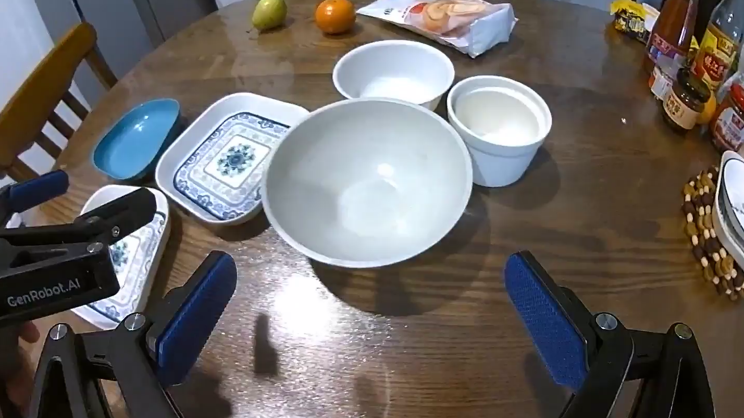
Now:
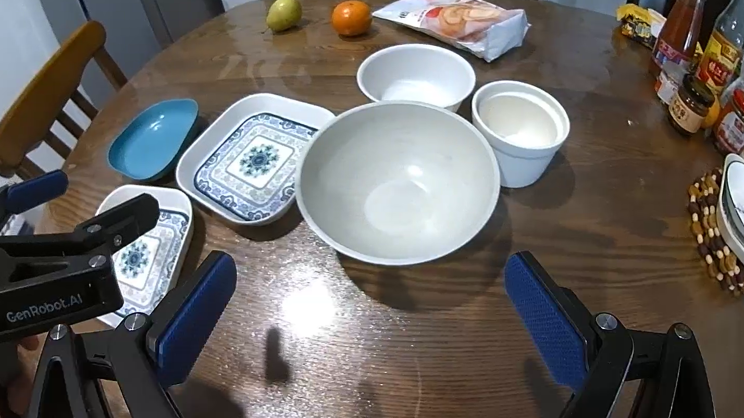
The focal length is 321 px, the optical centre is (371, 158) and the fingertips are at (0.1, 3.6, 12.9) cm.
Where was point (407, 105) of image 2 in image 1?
[379, 102]
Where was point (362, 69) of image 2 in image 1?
[339, 66]
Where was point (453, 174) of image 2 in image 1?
[427, 173]
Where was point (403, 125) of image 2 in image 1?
[375, 123]
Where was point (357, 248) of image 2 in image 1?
[322, 249]
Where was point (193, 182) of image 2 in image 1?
[172, 182]
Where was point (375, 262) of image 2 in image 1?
[340, 265]
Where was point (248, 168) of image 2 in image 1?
[225, 168]
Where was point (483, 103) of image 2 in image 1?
[461, 99]
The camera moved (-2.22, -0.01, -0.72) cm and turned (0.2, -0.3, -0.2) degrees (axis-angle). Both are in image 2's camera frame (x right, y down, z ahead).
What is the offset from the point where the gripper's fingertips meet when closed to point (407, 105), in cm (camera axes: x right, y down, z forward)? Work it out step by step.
In image 1: (379, 102)
Lens distortion: small
Without the rotation = (379, 102) rotated by (-0.2, 0.3, 0.2) degrees = (381, 103)
Shift in x = 381 - 407 = -26 px
Pixels from centre = 381 - 371 = 10 px
Depth = (focal length * move right - pixels from centre * move ahead) / shift = (321 * (-2.22) - 10 * (-0.72)) / (-26) = (-712.62 - (-7.2)) / (-26) = -705.42 / (-26) = 27.1 cm
Right of the camera = (x - centre x) * depth / focal length = (407 - 371) * 27.1 / 321 = 3.0 cm
Down from the camera = (y - centre y) * depth / focal length = (105 - 158) * 27.1 / 321 = -4.5 cm
Offset = (right, down, depth) - fingertips = (3.0, -4.5, 27.1) - (0.1, 3.6, 12.9) = (2.9, -8.1, 14.2) cm
Is that point where the fingertips would close? no
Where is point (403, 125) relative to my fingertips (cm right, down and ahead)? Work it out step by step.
In image 1: (375, 123)
Lens distortion: small
Without the rotation = (375, 123) rotated by (-0.2, 0.3, 0.2) degrees = (377, 124)
Shift in x = 377 - 403 = -26 px
Pixels from centre = 377 - 371 = 6 px
Depth = (focal length * move right - pixels from centre * move ahead) / shift = (321 * (-2.22) - 6 * (-0.72)) / (-26) = (-712.62 - (-4.32)) / (-26) = -708.3 / (-26) = 27.2 cm
Right of the camera = (x - centre x) * depth / focal length = (403 - 371) * 27.2 / 321 = 2.7 cm
Down from the camera = (y - centre y) * depth / focal length = (125 - 158) * 27.2 / 321 = -2.8 cm
Offset = (right, down, depth) - fingertips = (2.7, -2.8, 27.2) - (0.1, 3.6, 12.9) = (2.6, -6.4, 14.3) cm
Is that point where the fingertips would close? no
